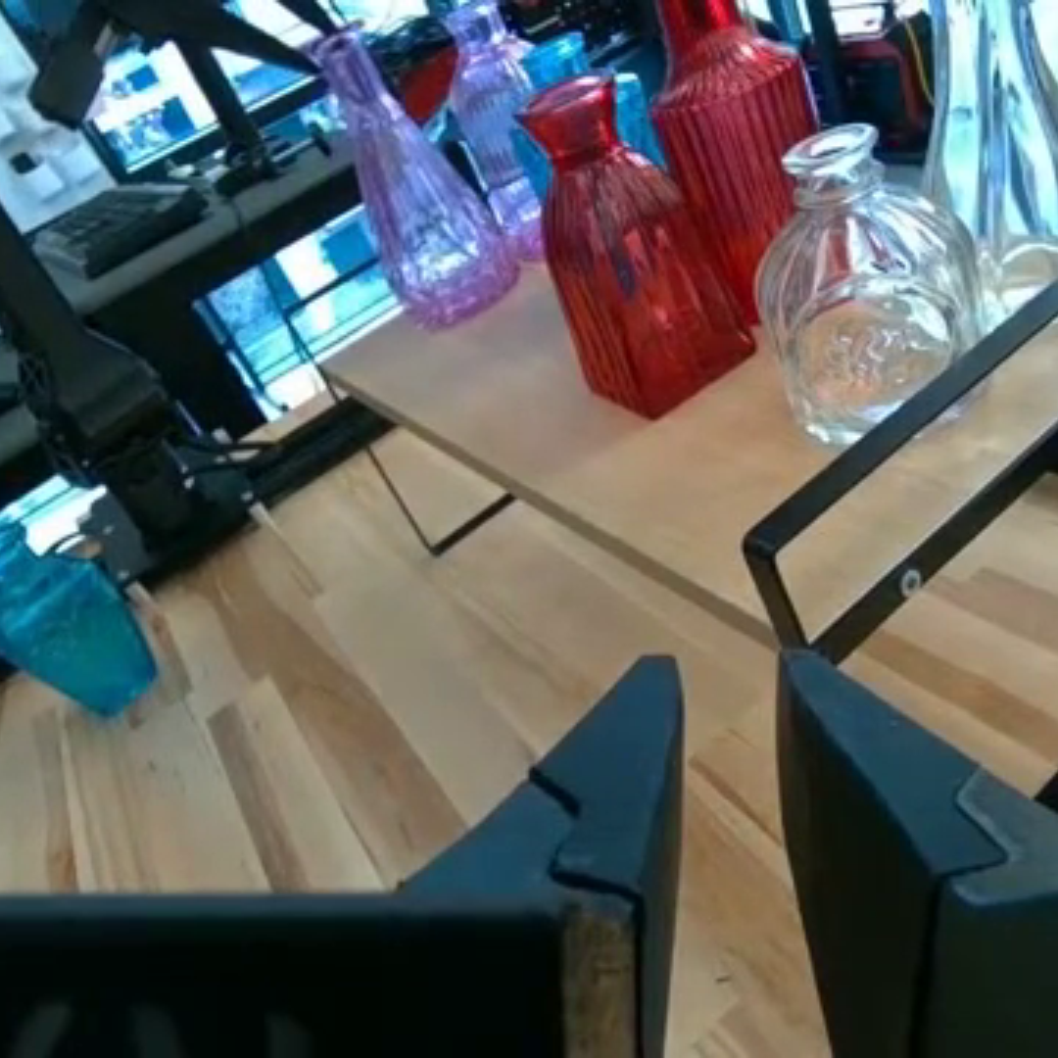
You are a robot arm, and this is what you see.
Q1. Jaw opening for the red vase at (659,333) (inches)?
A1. 2.1 in

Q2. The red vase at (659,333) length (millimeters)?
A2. 114 mm

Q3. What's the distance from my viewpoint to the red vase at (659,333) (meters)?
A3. 0.339 m

